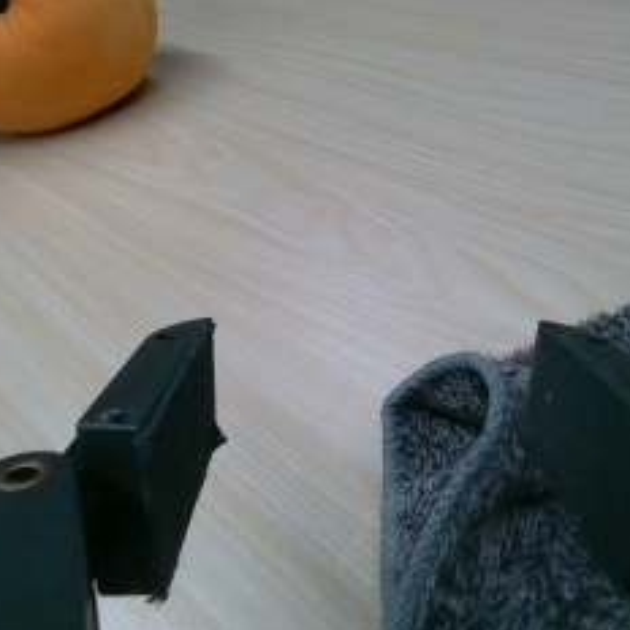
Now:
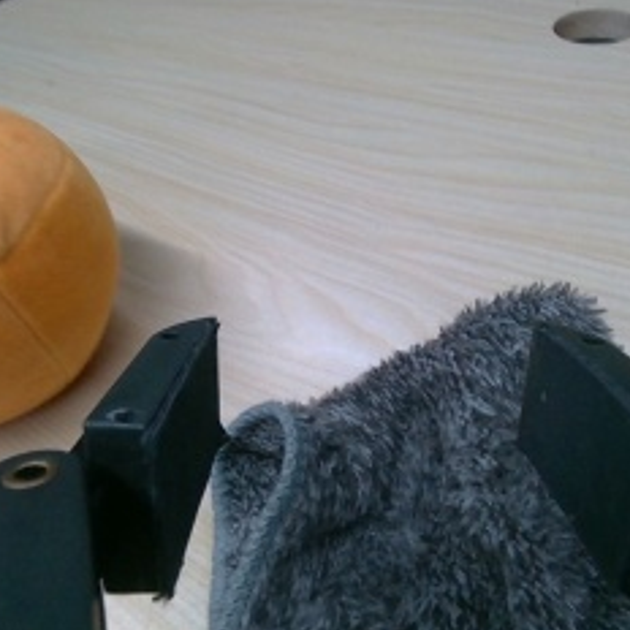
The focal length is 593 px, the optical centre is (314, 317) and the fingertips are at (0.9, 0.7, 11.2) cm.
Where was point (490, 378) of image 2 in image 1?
out of view
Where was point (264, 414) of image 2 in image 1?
[456, 365]
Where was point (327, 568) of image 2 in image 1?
[518, 538]
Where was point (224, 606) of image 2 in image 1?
[399, 567]
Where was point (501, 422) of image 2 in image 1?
out of view
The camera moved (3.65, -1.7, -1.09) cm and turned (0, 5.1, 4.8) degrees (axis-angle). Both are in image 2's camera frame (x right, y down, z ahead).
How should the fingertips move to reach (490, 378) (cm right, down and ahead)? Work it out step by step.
Same point in image 1: out of view, so can't triangulate
Depth by eye ≈ 15.2 cm
Right of the camera = (x − centre x) × depth / focal length = (490 − 314) × 15.2 / 593 = 4.5 cm
Down from the camera = (y − centre y) × depth / focal length = (378 − 317) × 15.2 / 593 = 1.6 cm
From the fingertips = (right, down, depth) − fingertips = (4.5, 1.6, 15.2) − (0.9, 0.7, 11.2) = (3.6, 0.9, 4.0) cm
Between the fingers? no
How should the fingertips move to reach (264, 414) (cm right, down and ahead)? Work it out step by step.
Same point in image 1: (456, 365)
Lens distortion: small
With the camera's turn undone = (456, 365) rotated by (0, -5.1, -4.8) degrees = (405, 355)
Parallax in x = 405 − 264 = 141 px
Pixels from centre = 405 − 314 = 91 px
Depth = (focal length × move right − pixels from centre × move ahead) / parallax = (593 × 3.65 − 91 × (-1.09)) / 141 = (2164.45 − (-99.19)) / 141 = 2263.64 / 141 = 16.1 cm
Right of the camera = (x − centre x) × depth / focal length = (264 − 314) × 16.1 / 593 = -1.4 cm
Down from the camera = (y − centre y) × depth / focal length = (414 − 317) × 16.1 / 593 = 2.6 cm
From the fingertips = (right, down, depth) − fingertips = (-1.4, 2.6, 16.1) − (0.9, 0.7, 11.2) = (-2.3, 1.9, 4.9) cm
Between the fingers? no
